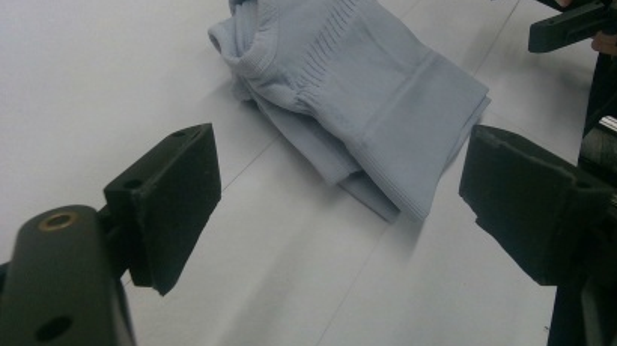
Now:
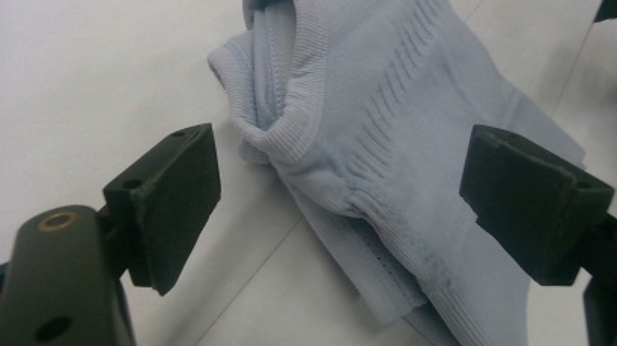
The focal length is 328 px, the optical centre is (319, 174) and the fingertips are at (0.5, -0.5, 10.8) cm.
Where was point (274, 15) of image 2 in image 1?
[247, 5]
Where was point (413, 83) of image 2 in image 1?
[342, 40]
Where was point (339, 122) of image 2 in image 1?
[289, 56]
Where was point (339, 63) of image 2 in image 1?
[287, 25]
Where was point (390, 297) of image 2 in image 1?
[332, 163]
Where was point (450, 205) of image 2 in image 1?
[370, 108]
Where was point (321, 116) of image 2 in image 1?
[276, 50]
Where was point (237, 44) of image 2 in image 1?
[226, 22]
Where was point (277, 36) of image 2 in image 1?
[249, 14]
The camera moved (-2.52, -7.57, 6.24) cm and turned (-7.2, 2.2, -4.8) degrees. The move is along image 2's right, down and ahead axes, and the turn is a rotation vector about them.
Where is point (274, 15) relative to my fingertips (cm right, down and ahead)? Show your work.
Same point in image 1: (247, 5)
Lens distortion: small
With the camera's turn undone = (247, 5) rotated by (7.2, -2.2, 4.8) degrees = (245, -60)
Parallax in y = -60 - 15 = -75 px
Pixels from centre = -60 - 174 = -234 px
Depth = (focal length * move down - pixels from centre * move ahead) / parallax = (328 * (-7.57) - (-234) * 6.24) / (-75) = (-2482.96 - (-1460.16)) / (-75) = -1022.8 / (-75) = 13.6 cm
Right of the camera = (x - centre x) * depth / focal length = (274 - 319) * 13.6 / 328 = -1.9 cm
Down from the camera = (y - centre y) * depth / focal length = (15 - 174) * 13.6 / 328 = -6.6 cm
From the fingertips = (right, down, depth) - fingertips = (-1.9, -6.6, 13.6) - (0.5, -0.5, 10.8) = (-2.4, -6.1, 2.8) cm
Between the fingers? no
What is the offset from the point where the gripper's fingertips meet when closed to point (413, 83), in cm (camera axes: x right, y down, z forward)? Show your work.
Same point in image 1: (342, 40)
Lens distortion: small
With the camera's turn undone = (342, 40) rotated by (7.2, -2.2, 4.8) degrees = (344, -8)
Parallax in y = -8 - 83 = -91 px
Pixels from centre = -8 - 174 = -182 px
Depth = (focal length * move down - pixels from centre * move ahead) / parallax = (328 * (-7.57) - (-182) * 6.24) / (-91) = (-2482.96 - (-1135.68)) / (-91) = -1347.28 / (-91) = 14.8 cm
Right of the camera = (x - centre x) * depth / focal length = (413 - 319) * 14.8 / 328 = 4.2 cm
Down from the camera = (y - centre y) * depth / focal length = (83 - 174) * 14.8 / 328 = -4.1 cm
From the fingertips = (right, down, depth) - fingertips = (4.2, -4.1, 14.8) - (0.5, -0.5, 10.8) = (3.7, -3.6, 4.0) cm
Between the fingers? no
